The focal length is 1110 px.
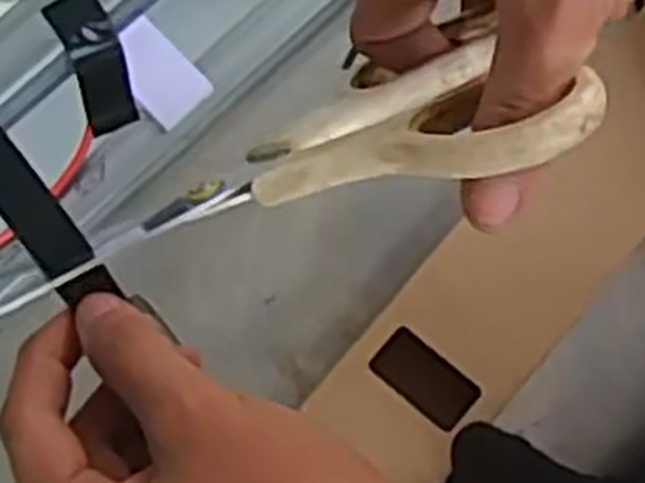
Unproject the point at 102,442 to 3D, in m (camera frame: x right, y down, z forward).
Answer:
(-0.061, 0.056, 0.301)

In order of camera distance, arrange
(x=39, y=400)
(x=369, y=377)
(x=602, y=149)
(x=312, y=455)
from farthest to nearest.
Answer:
(x=602, y=149), (x=369, y=377), (x=39, y=400), (x=312, y=455)

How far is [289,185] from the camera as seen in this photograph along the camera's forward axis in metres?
0.30

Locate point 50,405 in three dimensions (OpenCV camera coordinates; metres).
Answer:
(-0.073, 0.044, 0.291)

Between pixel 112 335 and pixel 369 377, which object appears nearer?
pixel 112 335

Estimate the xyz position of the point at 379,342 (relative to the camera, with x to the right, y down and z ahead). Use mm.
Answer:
(21, 38, 423)

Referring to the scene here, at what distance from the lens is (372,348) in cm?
42.2

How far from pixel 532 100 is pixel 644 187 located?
0.774 feet

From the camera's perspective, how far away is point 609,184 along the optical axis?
19.37 inches

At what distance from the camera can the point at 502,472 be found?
37.8cm

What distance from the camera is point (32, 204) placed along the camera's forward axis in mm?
307

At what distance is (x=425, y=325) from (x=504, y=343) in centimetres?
3.0

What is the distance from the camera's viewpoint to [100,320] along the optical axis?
303 millimetres

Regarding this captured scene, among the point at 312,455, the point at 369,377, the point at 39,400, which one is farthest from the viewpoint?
the point at 369,377

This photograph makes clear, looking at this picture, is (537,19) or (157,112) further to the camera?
(157,112)

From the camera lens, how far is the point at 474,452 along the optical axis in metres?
0.38

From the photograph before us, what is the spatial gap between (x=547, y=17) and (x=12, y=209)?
0.15 meters

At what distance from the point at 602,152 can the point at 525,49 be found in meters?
0.23

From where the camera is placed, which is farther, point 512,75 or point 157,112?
point 157,112

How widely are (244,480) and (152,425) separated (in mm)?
33

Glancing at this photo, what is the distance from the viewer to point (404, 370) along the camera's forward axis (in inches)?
16.61

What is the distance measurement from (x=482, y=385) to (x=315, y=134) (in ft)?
0.48

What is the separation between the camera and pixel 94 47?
31.3 cm
